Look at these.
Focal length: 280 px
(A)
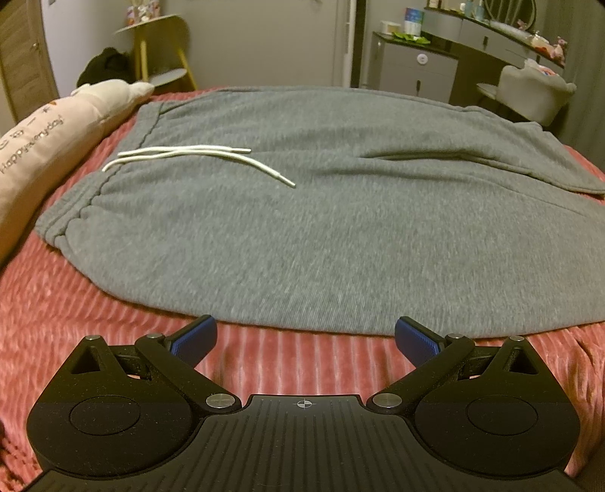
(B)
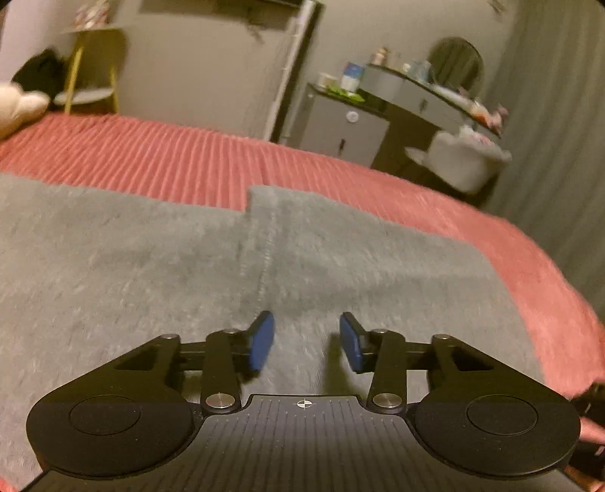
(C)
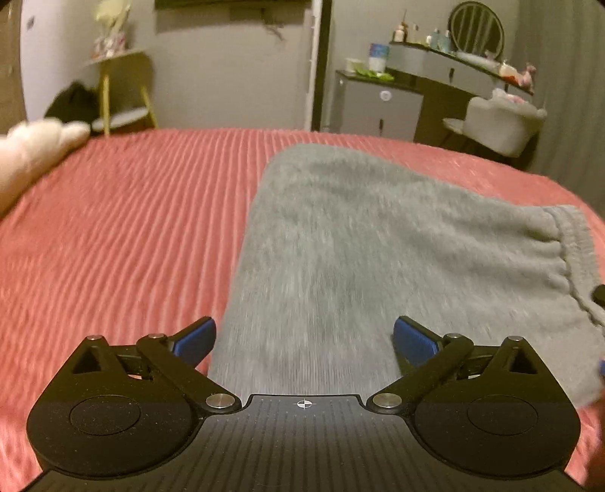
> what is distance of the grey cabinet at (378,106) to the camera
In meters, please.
I'd estimate 1.182 m.
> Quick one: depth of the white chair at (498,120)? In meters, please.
That's 0.972 m.
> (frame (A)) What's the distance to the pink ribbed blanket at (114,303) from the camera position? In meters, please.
Maybe 0.201 m.
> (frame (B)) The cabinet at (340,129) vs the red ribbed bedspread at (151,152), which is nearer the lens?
The red ribbed bedspread is closer to the camera.
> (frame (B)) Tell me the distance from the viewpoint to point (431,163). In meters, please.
I'd say 1.244 m.
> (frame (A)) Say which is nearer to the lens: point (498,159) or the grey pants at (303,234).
Closer: the grey pants at (303,234)
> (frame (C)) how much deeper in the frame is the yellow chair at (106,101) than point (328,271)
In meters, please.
It's 0.939 m deeper.
